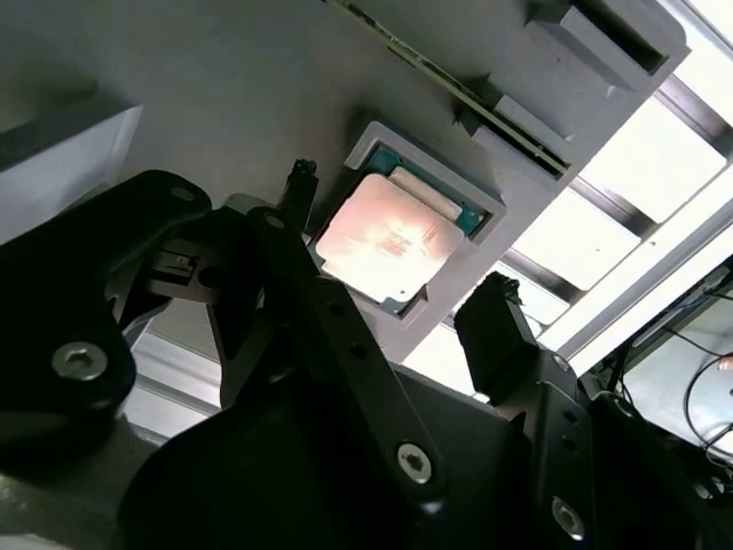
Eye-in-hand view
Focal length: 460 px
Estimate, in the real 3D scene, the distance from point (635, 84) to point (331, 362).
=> About 11.6 centimeters, straight-line.
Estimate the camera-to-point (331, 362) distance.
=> Depth: 7.6 centimeters.
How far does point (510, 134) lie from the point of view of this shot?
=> Roughly 13.1 centimeters.
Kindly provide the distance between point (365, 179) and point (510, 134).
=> I'd say 4.7 centimeters.
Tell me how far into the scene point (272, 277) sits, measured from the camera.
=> Its depth is about 9.4 centimeters.
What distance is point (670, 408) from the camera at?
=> Looks like 126.2 centimeters.
